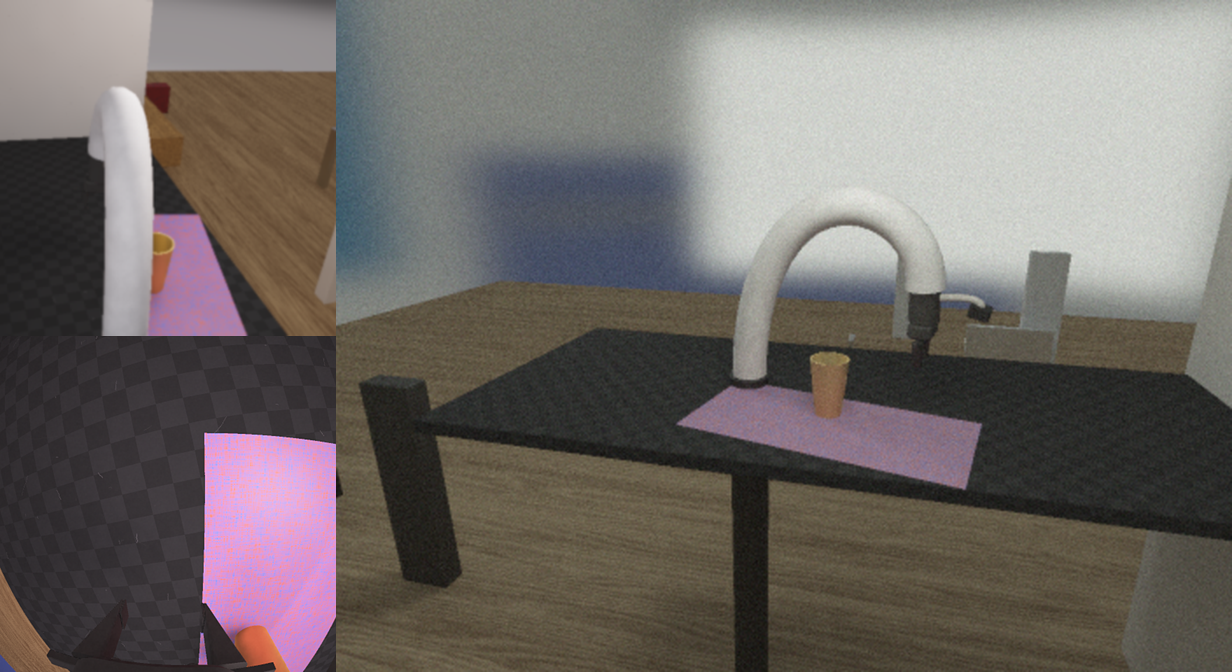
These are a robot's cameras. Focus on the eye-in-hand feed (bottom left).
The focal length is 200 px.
Quick one: the point at (3, 544) nearer the lens than the point at (169, 529)?
nope
I'd like to know which is nearer the camera: the point at (134, 637) or the cup at pixel (259, 647).
cup at pixel (259, 647)
From where the camera stands, is the point at (178, 439) or the point at (124, 535) closer?
point at (178, 439)
